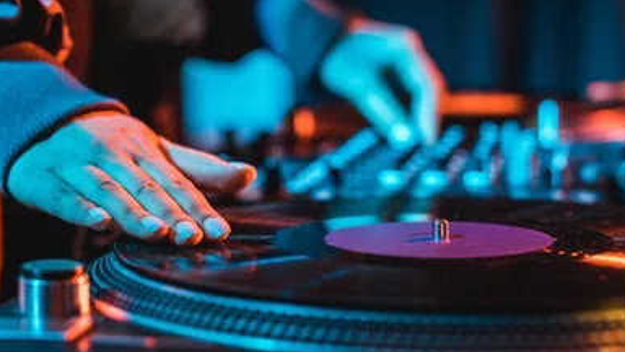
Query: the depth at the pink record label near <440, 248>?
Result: 27.5 inches.
